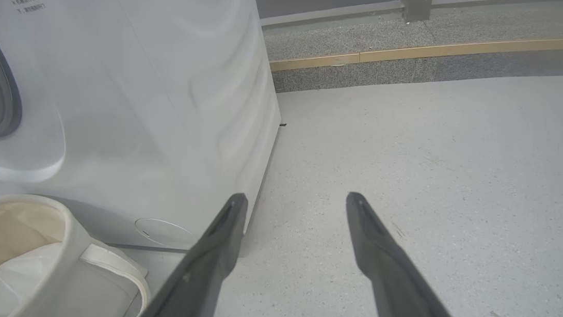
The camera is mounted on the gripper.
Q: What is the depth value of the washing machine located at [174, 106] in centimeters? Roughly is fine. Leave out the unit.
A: 31
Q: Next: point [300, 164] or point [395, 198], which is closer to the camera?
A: point [395, 198]
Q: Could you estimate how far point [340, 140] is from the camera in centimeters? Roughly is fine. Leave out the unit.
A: 68
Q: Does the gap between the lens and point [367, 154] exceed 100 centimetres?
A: No
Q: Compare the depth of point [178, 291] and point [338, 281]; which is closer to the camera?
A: point [178, 291]
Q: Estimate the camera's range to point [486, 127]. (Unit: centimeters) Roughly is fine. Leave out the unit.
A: 61
